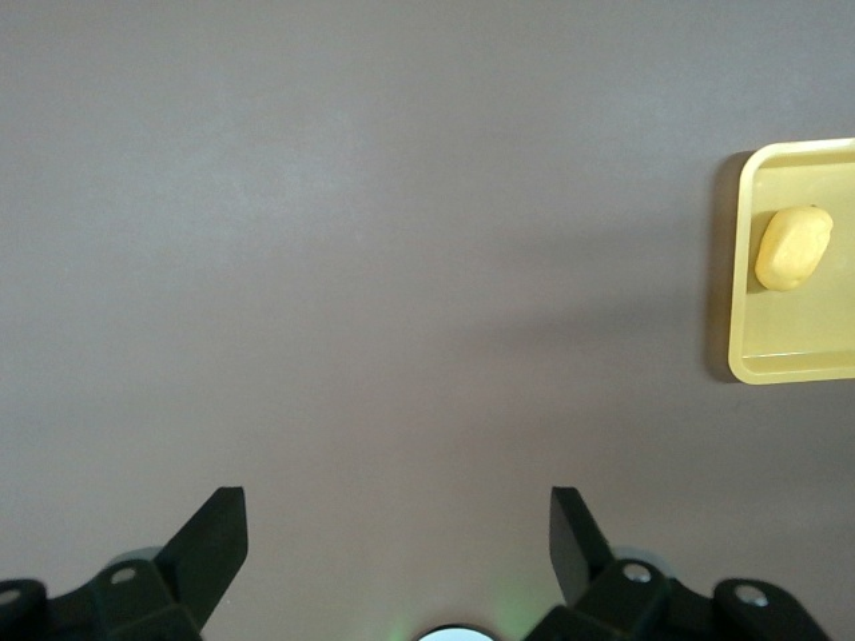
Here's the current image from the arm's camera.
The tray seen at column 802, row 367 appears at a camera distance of 0.58 m.
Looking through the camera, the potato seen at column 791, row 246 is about 0.53 m away.
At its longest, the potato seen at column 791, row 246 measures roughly 0.09 m.
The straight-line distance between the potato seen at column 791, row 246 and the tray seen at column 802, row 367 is 0.15 m.
